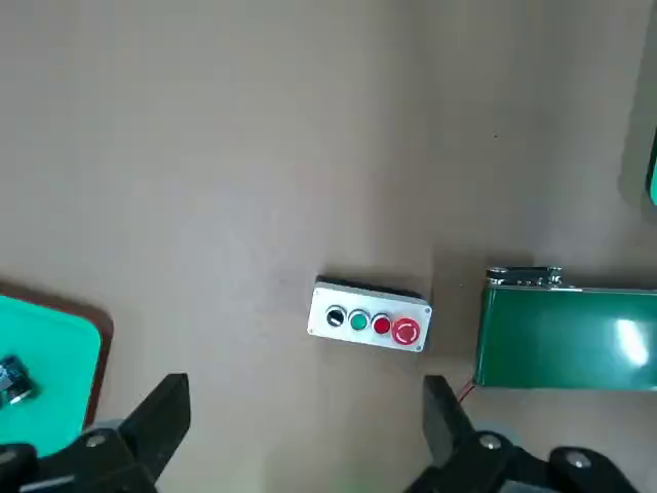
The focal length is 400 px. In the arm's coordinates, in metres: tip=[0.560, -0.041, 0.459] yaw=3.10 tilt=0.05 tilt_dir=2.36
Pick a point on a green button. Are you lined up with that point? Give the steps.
Green button: pixel (359, 320)
Spot straight below the gripper: (319, 237)
Offset right in the image ≈ 0.056 m
Offset up in the image ≈ -0.108 m
Image right, in the arm's axes = (cos(yaw), sin(yaw)) = (cos(3.10), sin(3.10)) = (-0.999, 0.042)
Image up, in the arm's axes = (-sin(yaw), cos(yaw)) = (-0.042, -0.999)
Move = offset right × image right + offset up × image up = 0.056 × (-0.999, 0.042) + (-0.108) × (-0.042, -0.999) = (-0.051, 0.110) m
Goal = tip + move = (0.560, -0.041) + (-0.051, 0.110) = (0.509, 0.069) m
Distance to move = √((-0.051)² + 0.110²) = 0.121 m
Lined up (within 0.02 m)? 0.121 ≥ 0.02, so no
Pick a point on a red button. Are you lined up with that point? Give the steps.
Red button: pixel (404, 329)
Spot straight below the gripper: (319, 237)
Offset right in the image ≈ 0.118 m
Offset up in the image ≈ -0.118 m
Image right, in the arm's axes = (cos(yaw), sin(yaw)) = (cos(3.10), sin(3.10)) = (-0.999, 0.042)
Image up, in the arm's axes = (-sin(yaw), cos(yaw)) = (-0.042, -0.999)
Move = offset right × image right + offset up × image up = 0.118 × (-0.999, 0.042) + (-0.118) × (-0.042, -0.999) = (-0.113, 0.123) m
Goal = tip + move = (0.560, -0.041) + (-0.113, 0.123) = (0.447, 0.082) m
Distance to move = √((-0.113)² + 0.123²) = 0.167 m
Lined up (within 0.02 m)? 0.167 ≥ 0.02, so no
